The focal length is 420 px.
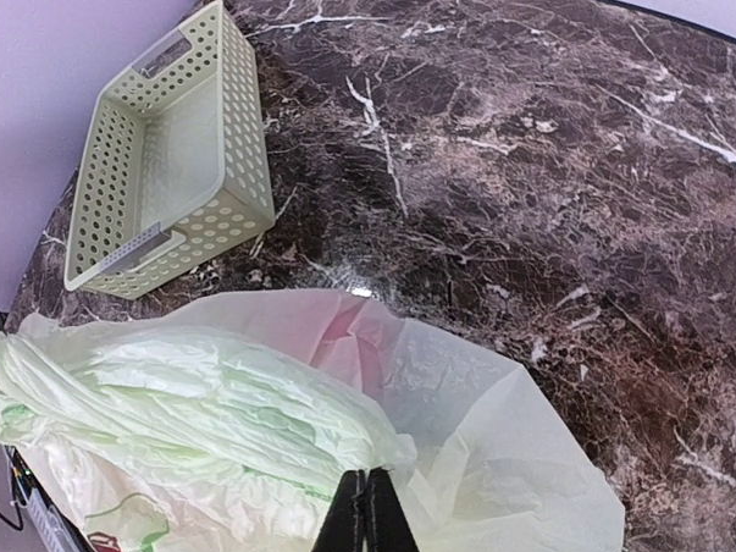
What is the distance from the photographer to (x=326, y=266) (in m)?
0.312

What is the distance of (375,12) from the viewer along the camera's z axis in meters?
0.392

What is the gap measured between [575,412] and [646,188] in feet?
0.509

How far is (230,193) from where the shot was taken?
0.920ft

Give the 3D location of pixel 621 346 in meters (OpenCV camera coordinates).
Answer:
(0.152, 0.042, 0.217)

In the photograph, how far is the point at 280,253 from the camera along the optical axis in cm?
33.3

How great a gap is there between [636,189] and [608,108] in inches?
2.86

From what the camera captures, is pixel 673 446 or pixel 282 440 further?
pixel 673 446

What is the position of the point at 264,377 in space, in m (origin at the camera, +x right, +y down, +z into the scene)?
(-0.028, 0.027, 0.107)

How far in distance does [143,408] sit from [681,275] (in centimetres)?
28.8

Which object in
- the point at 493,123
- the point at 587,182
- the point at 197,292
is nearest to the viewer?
the point at 587,182

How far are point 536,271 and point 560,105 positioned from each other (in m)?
0.136

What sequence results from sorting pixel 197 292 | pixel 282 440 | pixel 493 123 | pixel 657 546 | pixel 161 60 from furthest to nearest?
pixel 161 60 → pixel 197 292 → pixel 493 123 → pixel 657 546 → pixel 282 440

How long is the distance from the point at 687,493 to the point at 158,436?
27.1 centimetres

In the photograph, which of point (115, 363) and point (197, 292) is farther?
point (197, 292)

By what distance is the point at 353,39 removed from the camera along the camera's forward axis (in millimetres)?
388

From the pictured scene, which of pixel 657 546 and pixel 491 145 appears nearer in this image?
pixel 657 546

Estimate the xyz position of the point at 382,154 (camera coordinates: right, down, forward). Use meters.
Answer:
(0.012, -0.097, 0.325)

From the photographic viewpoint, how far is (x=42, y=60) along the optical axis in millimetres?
472

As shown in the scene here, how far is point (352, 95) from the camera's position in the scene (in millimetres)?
360

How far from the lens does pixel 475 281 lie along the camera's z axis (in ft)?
0.871

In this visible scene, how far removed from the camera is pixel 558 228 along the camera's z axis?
0.833ft

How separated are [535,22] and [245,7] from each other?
0.418m
